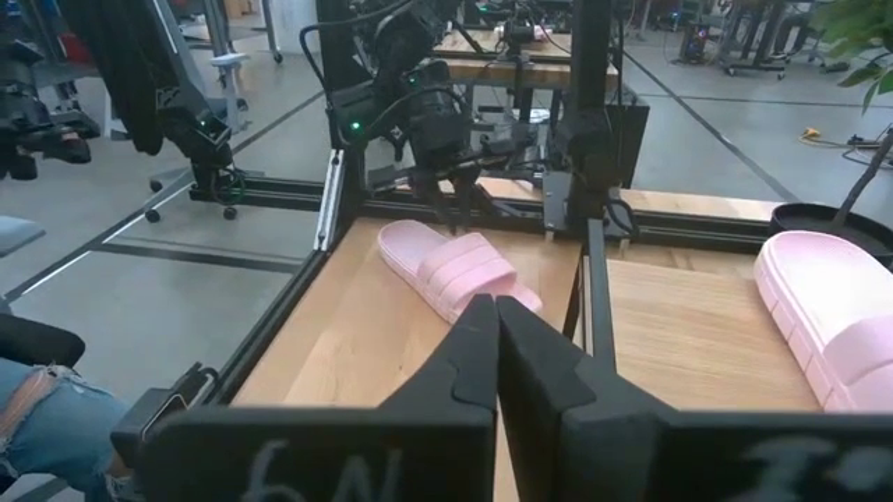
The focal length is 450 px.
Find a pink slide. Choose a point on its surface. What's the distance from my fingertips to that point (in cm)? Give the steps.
Where the fingertips would meet: pixel (488, 326), depth ≈ 10.9 cm
Pink slide: pixel (454, 269), depth ≈ 51.9 cm
Forward = object depth - fingertip depth = 51.9 - 10.9 = 41.0 cm
Right of the fingertips ≈ 0.0 cm
Down from the fingertips ≈ 0.5 cm
Distance = sqrt(forward^2 + right^2 + down^2) = sqrt(41.0^2 + 0.0^2 + 0.5^2) = 41.0 cm
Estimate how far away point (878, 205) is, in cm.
279.4
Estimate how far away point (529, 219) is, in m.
0.674
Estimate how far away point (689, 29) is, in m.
5.117
